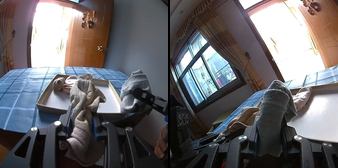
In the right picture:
Operator: In terms of distance to the camera, which is greater: the point at (x=279, y=51) or the point at (x=321, y=146)? Answer in JSON.
Robot: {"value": "point at (x=279, y=51)"}
Operator: What's the depth to the point at (x=215, y=114) (m)? Answer in JSON.
Robot: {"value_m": 2.11}
Operator: Is the point at (x=208, y=112) nearer than 1.1 metres to the camera or not? Answer in JSON.
Robot: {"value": false}
Operator: Give me the range from the camera to the point at (x=215, y=24). [m] Answer in JSON.
Robot: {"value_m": 1.45}
Operator: camera to the point at (x=227, y=82) distance pls
[m] Answer in JSON.
Robot: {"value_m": 1.96}
